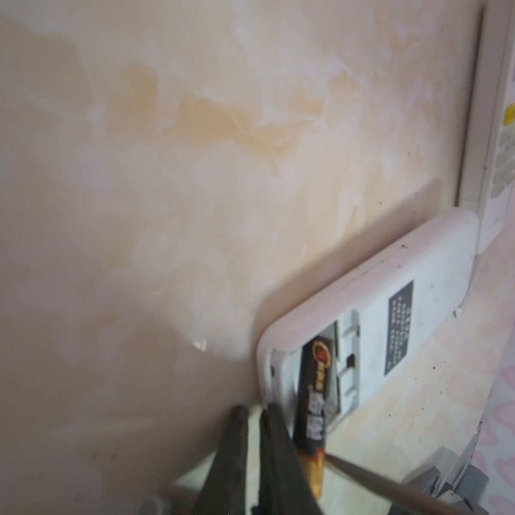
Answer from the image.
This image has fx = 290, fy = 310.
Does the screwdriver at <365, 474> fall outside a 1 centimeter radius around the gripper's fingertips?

yep

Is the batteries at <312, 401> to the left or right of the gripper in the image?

right

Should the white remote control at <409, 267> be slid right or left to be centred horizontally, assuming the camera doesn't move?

left

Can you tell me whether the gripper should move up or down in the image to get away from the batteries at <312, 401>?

down

